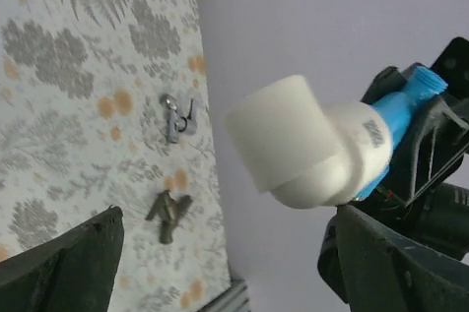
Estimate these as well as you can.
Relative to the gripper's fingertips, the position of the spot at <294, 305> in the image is lower.
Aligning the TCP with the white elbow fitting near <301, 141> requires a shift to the right.
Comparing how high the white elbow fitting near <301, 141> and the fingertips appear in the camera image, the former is higher.
